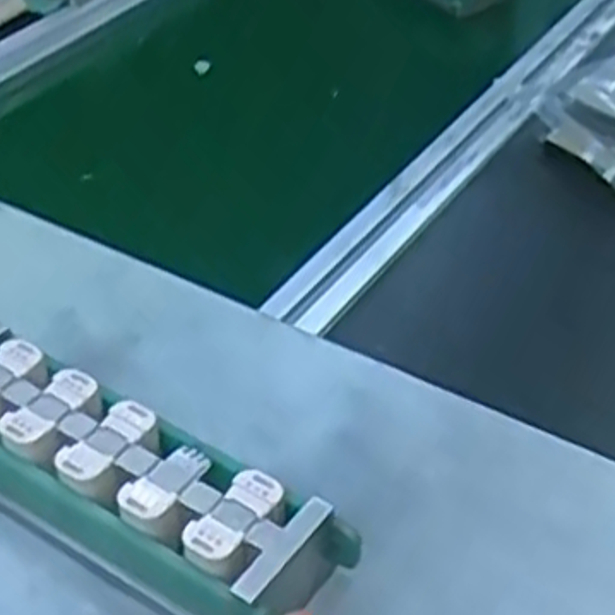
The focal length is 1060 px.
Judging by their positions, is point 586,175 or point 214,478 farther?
point 586,175

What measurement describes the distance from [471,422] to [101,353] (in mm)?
194

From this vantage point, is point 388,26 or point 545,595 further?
point 388,26

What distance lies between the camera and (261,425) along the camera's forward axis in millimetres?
510

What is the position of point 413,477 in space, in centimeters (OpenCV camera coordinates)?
(4.8, 7.7, 47.5)

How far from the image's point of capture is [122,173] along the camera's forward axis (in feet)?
2.972

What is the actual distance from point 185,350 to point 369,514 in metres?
0.141

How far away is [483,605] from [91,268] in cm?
28.7

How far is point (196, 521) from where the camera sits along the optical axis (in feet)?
1.318

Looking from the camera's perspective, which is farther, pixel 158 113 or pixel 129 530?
pixel 158 113

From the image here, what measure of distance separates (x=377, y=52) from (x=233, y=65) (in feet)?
0.391

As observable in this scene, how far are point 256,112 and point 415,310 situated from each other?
0.762 ft

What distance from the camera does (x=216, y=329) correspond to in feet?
1.814

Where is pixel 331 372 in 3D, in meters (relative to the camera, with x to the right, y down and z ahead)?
(0.012, 0.033, 0.530)

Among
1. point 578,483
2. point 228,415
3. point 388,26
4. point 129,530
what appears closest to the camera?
point 129,530

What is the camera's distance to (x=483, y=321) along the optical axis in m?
0.698

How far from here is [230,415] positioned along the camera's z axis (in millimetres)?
517

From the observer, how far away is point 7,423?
1.456 ft

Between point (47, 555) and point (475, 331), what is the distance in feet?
1.124

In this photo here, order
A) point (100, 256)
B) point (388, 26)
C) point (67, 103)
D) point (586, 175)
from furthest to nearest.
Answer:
1. point (67, 103)
2. point (388, 26)
3. point (586, 175)
4. point (100, 256)

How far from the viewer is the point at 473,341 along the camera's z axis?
703 millimetres

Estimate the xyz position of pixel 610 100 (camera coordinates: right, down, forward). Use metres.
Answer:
(0.203, -0.139, 0.701)

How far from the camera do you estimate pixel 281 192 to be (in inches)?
33.46
